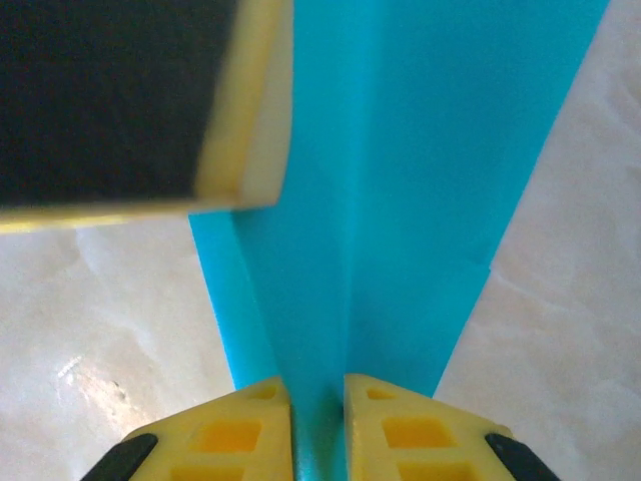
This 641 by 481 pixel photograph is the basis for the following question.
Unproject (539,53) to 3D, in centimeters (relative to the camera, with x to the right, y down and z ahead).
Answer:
(6.1, -5.3, 10.8)

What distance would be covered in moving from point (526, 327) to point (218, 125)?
0.299 feet

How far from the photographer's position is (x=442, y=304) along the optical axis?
3.91 inches

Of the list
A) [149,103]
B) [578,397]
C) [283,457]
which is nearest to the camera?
[149,103]

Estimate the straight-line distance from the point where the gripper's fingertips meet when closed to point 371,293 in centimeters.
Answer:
2.7

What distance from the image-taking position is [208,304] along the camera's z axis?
104 millimetres

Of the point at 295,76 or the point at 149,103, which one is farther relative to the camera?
the point at 295,76

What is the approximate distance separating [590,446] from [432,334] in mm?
46

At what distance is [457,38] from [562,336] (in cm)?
8.4

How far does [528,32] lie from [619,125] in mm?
36

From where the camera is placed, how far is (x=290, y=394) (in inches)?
3.09

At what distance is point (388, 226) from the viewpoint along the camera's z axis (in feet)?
0.333

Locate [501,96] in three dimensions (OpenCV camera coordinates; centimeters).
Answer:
(4.9, -4.0, 10.6)

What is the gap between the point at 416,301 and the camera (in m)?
0.099

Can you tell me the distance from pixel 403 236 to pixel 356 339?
28 mm

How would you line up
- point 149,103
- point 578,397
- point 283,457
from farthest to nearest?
point 578,397
point 283,457
point 149,103

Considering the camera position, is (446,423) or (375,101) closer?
(446,423)

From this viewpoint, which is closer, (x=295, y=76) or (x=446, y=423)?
(x=446, y=423)

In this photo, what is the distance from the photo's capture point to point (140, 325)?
10.4cm

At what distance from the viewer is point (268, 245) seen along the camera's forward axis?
102mm

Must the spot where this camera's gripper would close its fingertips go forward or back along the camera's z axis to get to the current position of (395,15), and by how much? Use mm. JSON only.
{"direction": "forward", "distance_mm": 17}

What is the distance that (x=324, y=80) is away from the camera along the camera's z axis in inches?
4.29

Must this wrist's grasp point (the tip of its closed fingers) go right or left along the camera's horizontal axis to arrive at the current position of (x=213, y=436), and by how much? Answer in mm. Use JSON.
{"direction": "left", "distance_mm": 20}

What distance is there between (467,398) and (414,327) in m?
0.022

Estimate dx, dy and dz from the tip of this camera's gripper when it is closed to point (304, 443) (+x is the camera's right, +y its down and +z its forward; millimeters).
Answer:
(-4, 11, -1)

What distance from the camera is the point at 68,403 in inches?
4.02

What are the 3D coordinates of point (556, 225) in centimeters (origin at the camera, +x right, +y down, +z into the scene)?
(6.2, -0.5, 10.2)
